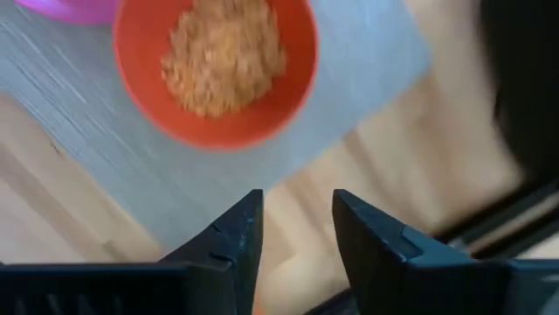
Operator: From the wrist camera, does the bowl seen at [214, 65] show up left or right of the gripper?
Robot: Left
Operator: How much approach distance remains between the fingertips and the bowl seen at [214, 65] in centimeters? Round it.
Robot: 17 cm
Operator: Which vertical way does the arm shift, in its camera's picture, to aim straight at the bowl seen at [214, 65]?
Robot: Up
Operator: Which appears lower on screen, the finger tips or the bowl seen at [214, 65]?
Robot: The finger tips
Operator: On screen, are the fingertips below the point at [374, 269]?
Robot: No
